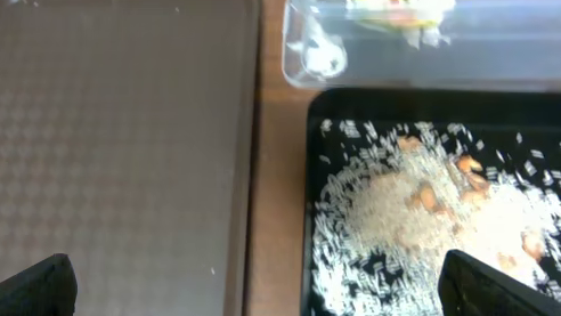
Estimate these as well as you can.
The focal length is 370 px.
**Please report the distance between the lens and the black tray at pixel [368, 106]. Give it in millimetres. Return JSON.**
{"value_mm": 297}

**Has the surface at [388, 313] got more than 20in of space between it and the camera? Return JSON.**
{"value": false}

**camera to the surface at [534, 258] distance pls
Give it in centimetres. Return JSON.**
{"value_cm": 27.2}

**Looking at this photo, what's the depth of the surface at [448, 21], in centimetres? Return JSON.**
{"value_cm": 33.9}

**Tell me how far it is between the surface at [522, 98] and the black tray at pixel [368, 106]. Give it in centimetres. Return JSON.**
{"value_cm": 11.0}

